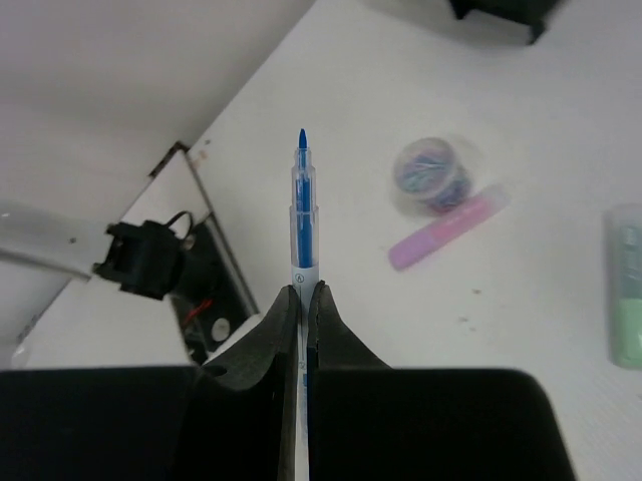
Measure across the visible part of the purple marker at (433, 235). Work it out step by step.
Actual span ≈ 12.1 cm
Endpoints: (391, 262), (505, 192)
Apparent span = sqrt((505 - 391)^2 + (262 - 192)^2) = 134 px
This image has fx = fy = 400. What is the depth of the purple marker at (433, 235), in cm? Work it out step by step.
Depth = focal length * actual span / apparent span = 400 * 12.1 / 134 = 36.1 cm
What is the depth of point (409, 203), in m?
0.41
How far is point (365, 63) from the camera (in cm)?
51.9
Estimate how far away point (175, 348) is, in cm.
55.0
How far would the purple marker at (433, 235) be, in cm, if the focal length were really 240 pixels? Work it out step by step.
Depth = focal length * actual span / apparent span = 240 * 12.1 / 134 = 21.7 cm
